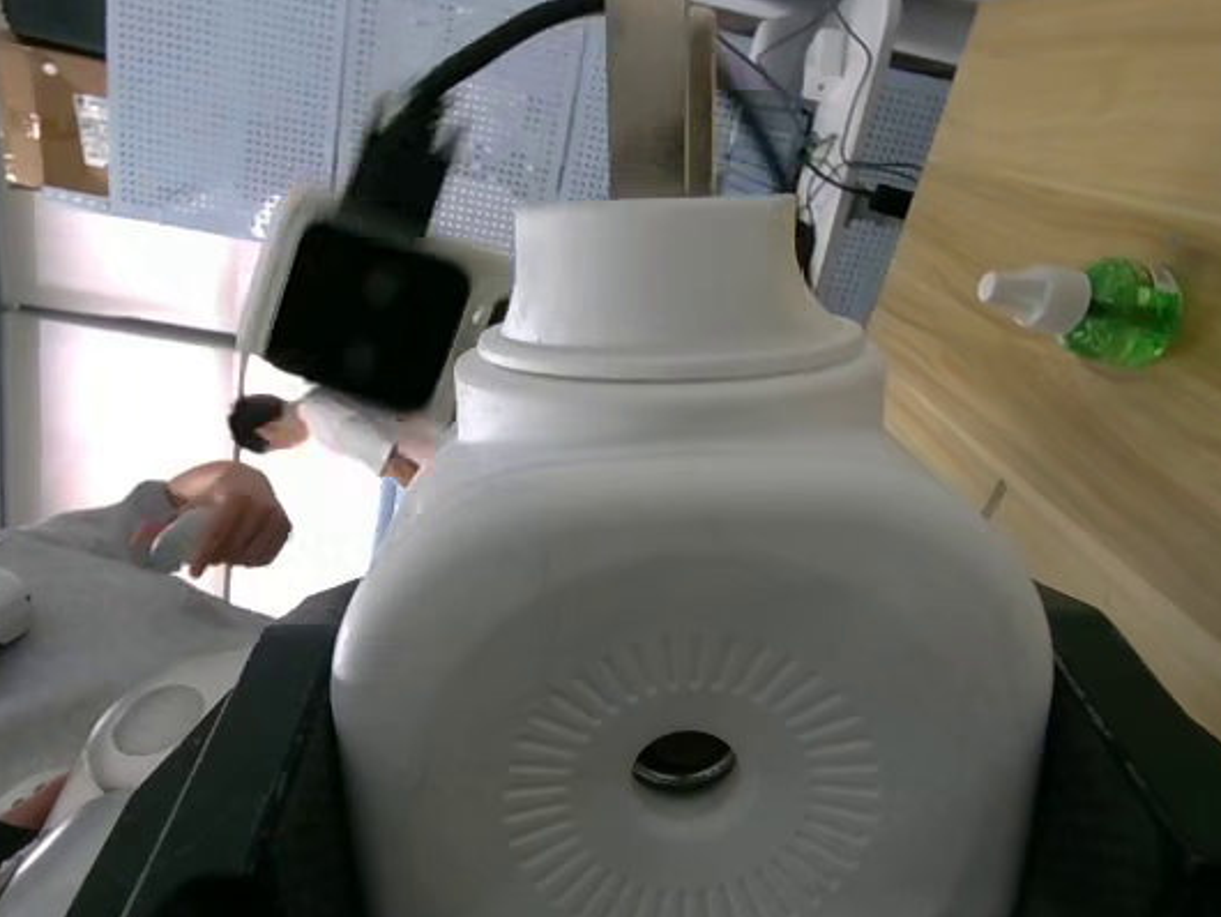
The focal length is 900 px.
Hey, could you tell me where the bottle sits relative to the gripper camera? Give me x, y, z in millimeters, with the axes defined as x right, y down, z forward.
(222, -76, 368)
